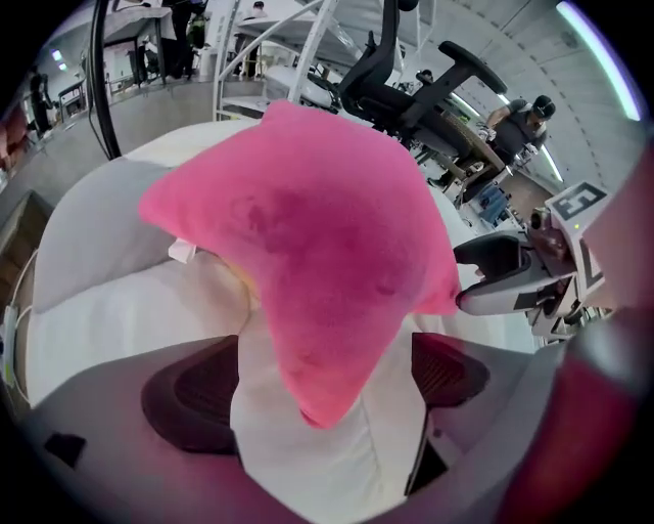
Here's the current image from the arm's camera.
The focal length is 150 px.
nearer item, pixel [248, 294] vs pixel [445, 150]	Pixel [248, 294]
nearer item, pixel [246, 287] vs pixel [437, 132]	Pixel [246, 287]
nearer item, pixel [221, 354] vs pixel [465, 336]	Pixel [221, 354]
